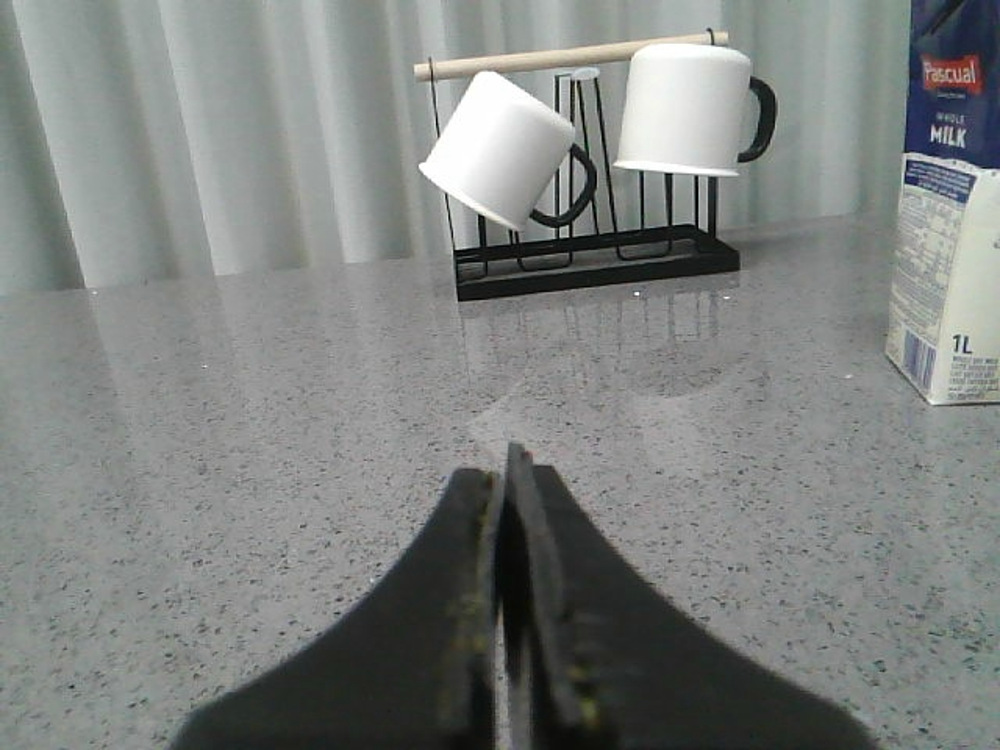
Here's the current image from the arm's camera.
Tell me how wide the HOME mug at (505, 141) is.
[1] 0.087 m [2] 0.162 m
1

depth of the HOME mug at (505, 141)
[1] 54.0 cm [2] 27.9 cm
1

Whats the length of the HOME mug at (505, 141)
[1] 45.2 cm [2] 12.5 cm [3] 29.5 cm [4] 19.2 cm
2

